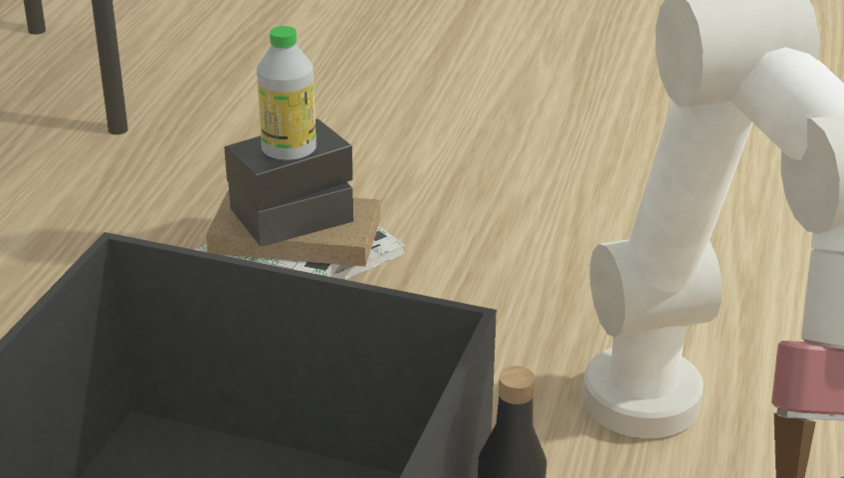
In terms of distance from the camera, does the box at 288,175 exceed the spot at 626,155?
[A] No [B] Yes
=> [A] No
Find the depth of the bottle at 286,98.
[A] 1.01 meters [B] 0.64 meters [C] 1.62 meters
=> [C] 1.62 meters
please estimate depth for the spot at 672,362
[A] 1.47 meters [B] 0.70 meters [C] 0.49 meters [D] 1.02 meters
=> [A] 1.47 meters
